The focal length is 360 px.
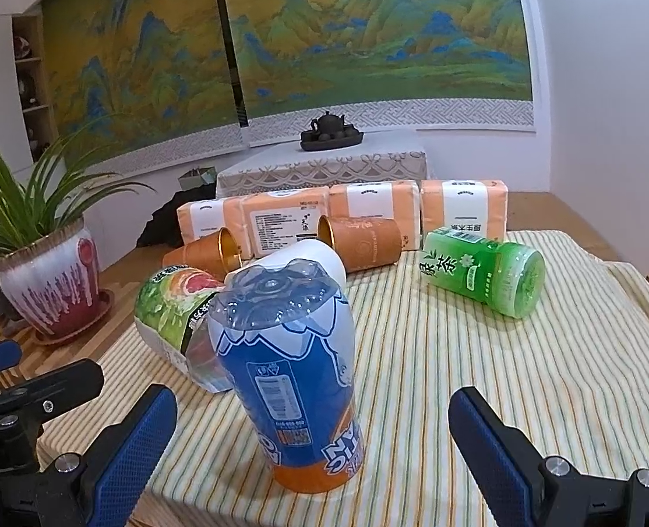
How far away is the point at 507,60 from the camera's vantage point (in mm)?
1396

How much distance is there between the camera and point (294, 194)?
1.505 ft

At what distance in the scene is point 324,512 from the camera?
0.559 ft

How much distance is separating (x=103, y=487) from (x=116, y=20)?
2.512 meters

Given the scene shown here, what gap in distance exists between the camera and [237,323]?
0.465ft

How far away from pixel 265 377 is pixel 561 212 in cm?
165.8

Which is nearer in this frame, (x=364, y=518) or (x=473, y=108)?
(x=364, y=518)

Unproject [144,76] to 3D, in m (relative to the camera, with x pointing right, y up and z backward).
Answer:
(-1.051, 1.136, -1.731)

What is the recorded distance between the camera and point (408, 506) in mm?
166

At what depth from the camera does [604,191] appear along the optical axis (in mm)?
1049

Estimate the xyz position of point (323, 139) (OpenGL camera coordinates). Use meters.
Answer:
(-0.001, 0.470, -1.303)

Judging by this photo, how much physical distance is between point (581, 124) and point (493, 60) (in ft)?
1.782

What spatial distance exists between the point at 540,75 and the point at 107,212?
110.88 inches

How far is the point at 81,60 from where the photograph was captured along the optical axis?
1714 millimetres

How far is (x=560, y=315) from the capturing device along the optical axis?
0.294 metres

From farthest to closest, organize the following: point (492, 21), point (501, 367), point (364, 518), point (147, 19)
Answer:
point (147, 19) > point (492, 21) > point (501, 367) > point (364, 518)

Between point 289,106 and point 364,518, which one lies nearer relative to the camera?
point 364,518

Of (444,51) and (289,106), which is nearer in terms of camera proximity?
(444,51)

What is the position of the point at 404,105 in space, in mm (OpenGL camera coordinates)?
(395, 785, -1623)

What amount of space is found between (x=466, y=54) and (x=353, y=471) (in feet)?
5.981

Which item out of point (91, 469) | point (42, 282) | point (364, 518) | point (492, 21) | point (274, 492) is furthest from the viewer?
point (492, 21)

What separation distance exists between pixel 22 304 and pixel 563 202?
6.386 feet

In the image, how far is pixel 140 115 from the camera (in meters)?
1.848
